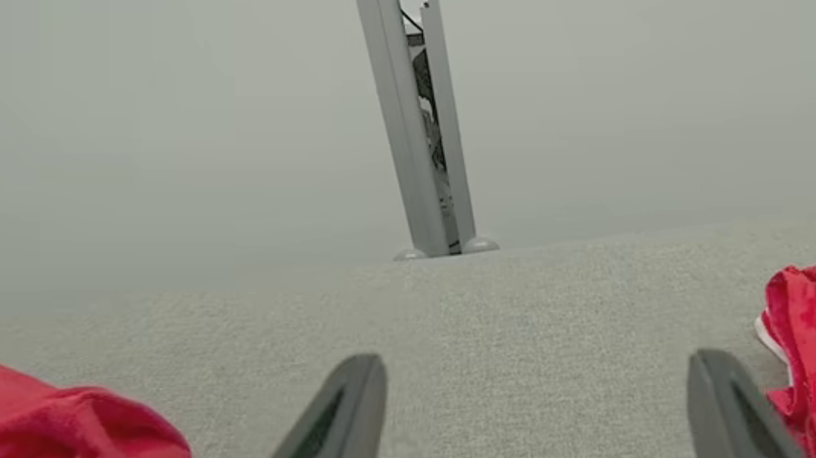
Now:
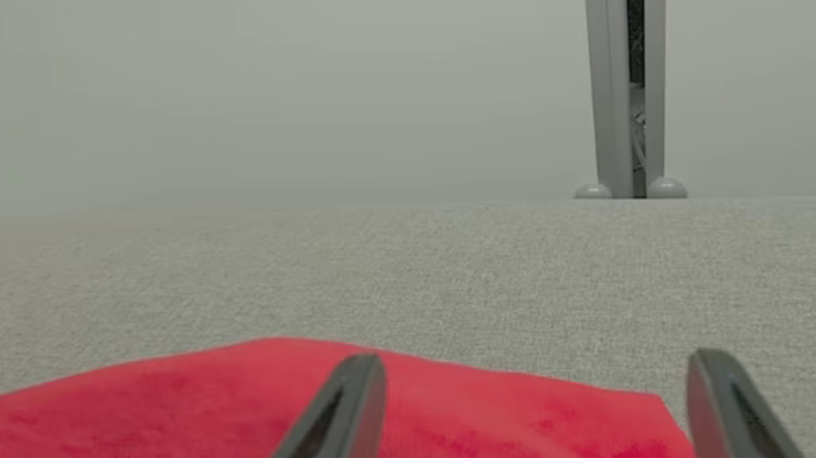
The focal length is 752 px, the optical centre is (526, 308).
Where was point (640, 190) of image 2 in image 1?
[454, 251]
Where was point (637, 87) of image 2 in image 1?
[438, 161]
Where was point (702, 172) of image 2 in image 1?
[511, 228]
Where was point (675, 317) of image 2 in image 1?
[440, 362]
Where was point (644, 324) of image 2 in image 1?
[410, 373]
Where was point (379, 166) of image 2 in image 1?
[193, 256]
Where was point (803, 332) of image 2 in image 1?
[554, 361]
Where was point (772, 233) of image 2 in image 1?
[540, 277]
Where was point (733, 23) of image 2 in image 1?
[517, 93]
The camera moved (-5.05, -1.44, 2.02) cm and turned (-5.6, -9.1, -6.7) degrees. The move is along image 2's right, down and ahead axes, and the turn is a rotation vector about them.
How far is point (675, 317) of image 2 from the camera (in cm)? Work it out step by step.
Match in image 1: (440, 362)
Lens distortion: small
With the camera's turn undone = (440, 362) rotated by (5.6, 9.1, 6.7) degrees = (558, 285)
Shift in x = 558 - 675 = -117 px
Pixels from centre = 558 - 526 = 32 px
Depth = (focal length * move right - pixels from centre * move ahead) / shift = (752 * (-5.05) - 32 * 2.02) / (-117) = (-3797.6 - 64.64) / (-117) = -3862.24 / (-117) = 33.0 cm
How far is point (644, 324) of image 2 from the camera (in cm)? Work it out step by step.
Match in image 1: (410, 373)
Lens distortion: small
With the camera's turn undone = (410, 373) rotated by (5.6, 9.1, 6.7) degrees = (528, 292)
Shift in x = 528 - 644 = -116 px
Pixels from centre = 528 - 526 = 2 px
Depth = (focal length * move right - pixels from centre * move ahead) / shift = (752 * (-5.05) - 2 * 2.02) / (-116) = (-3797.6 - 4.04) / (-116) = -3801.64 / (-116) = 32.8 cm
